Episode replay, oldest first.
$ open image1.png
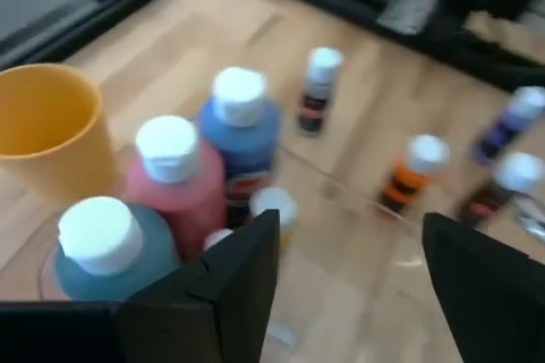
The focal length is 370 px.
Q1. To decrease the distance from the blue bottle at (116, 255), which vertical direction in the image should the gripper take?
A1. Down.

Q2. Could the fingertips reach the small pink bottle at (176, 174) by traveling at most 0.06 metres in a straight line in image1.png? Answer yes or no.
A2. No.

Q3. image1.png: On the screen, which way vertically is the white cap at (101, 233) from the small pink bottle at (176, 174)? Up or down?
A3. Down.

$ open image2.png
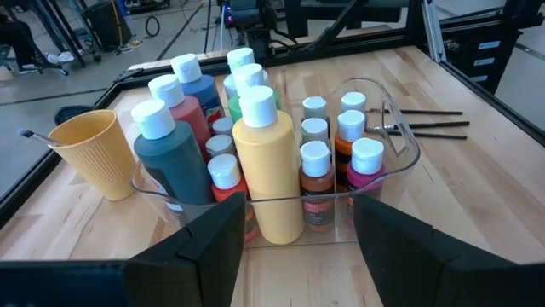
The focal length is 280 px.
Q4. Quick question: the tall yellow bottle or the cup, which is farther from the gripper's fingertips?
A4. The cup.

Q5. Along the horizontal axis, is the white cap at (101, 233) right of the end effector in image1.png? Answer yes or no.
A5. No.

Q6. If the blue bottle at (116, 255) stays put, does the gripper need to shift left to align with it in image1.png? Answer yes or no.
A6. Yes.

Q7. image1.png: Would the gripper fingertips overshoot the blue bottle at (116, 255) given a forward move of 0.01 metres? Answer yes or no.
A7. No.

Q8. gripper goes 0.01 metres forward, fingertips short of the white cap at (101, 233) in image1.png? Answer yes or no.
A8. Yes.

